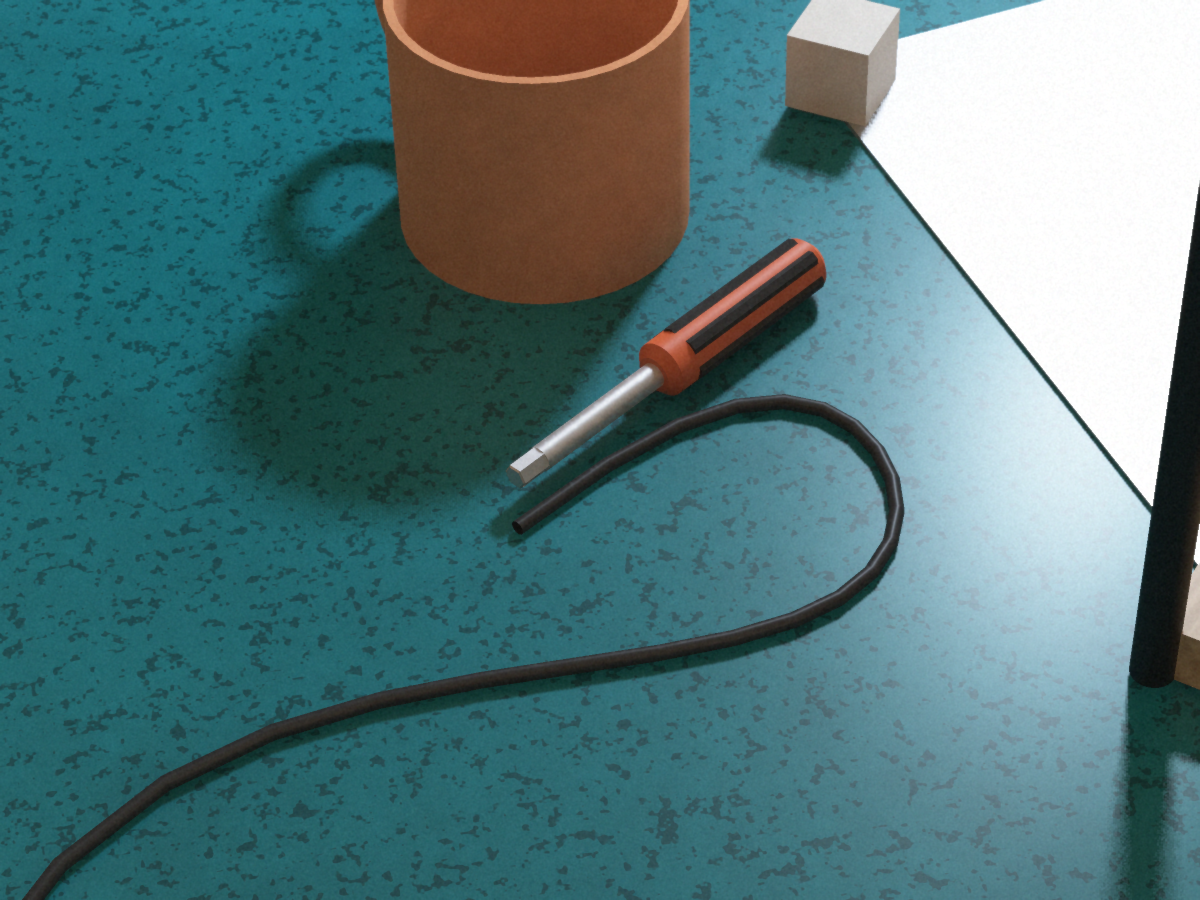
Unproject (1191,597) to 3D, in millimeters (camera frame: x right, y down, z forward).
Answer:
(153, 38, 783)

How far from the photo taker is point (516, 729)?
780 mm

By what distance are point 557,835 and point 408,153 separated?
235 mm

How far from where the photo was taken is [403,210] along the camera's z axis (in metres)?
0.92

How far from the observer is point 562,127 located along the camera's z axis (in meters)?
0.86

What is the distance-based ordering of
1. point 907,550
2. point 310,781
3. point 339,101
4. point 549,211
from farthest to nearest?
point 339,101 > point 549,211 > point 907,550 > point 310,781

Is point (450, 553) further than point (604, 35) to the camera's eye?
No

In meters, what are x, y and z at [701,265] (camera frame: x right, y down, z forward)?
(0.031, -0.056, 0.915)

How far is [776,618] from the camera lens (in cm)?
80.1

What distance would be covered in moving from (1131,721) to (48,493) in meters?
0.30

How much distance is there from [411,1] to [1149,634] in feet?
0.97

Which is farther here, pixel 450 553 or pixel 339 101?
pixel 339 101

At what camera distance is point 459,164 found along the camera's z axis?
34.47 inches

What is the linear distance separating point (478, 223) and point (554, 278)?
1.13 inches

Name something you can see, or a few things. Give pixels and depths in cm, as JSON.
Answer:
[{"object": "screwdriver", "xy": [691, 346], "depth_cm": 86.3}]

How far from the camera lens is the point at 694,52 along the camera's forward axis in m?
1.00

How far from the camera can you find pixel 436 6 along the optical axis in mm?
917

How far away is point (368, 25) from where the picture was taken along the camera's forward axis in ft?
3.32
